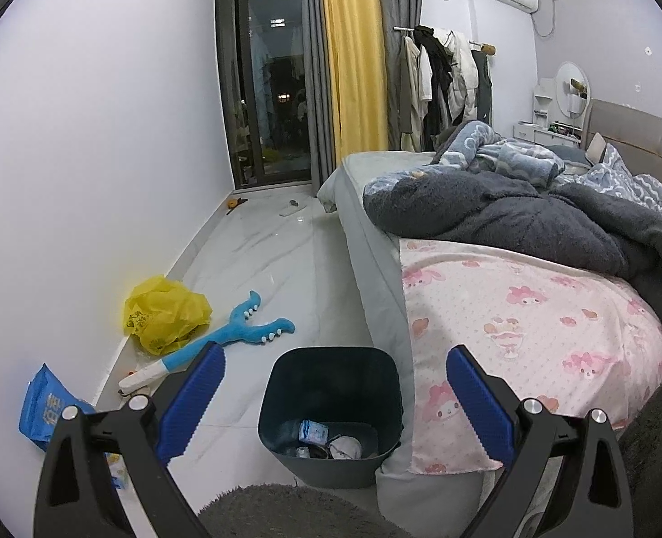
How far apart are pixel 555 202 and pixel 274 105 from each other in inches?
92.31

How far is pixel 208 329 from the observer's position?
0.967 m

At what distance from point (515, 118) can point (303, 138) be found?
2.056m

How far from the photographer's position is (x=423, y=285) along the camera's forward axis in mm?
395

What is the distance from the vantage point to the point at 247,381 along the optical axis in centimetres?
76.8

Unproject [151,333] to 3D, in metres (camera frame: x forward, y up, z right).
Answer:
(0.783, -0.219, -0.609)

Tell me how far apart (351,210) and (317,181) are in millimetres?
1253

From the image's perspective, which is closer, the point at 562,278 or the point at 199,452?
the point at 562,278

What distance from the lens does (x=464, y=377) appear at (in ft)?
0.294

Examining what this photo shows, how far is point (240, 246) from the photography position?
1.534 m

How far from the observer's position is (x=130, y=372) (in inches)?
29.23

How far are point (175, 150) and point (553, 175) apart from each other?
1.658 meters

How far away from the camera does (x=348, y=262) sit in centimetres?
128.8

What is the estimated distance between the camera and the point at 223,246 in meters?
1.551

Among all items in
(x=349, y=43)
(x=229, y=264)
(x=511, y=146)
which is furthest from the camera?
(x=349, y=43)

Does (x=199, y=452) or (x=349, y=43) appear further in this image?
(x=349, y=43)

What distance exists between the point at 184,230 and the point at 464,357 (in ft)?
5.107

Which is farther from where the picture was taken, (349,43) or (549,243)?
(349,43)

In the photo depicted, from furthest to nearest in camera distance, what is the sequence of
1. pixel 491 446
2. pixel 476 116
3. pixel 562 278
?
pixel 476 116, pixel 562 278, pixel 491 446

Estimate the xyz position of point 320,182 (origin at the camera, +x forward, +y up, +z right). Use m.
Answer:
(2.097, 0.670, -0.084)

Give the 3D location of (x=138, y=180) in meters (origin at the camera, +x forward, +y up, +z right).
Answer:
(0.928, 0.372, -0.813)

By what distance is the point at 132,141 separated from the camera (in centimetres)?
84.8

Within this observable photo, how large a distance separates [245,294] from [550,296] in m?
1.078
